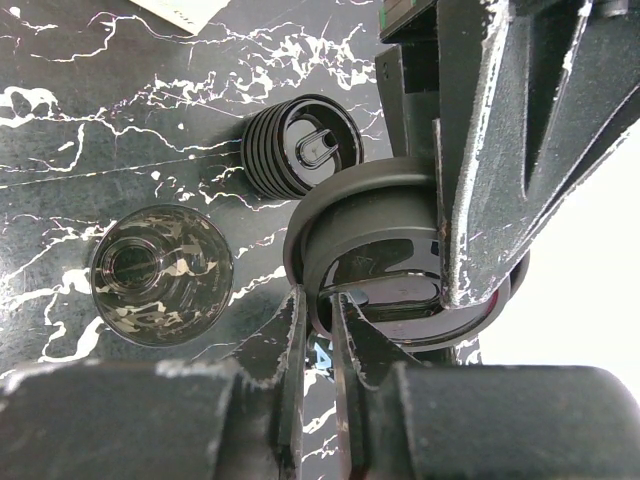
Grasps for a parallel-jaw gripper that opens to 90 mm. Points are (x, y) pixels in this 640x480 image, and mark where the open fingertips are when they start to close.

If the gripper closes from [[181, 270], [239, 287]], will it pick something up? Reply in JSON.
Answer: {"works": true}

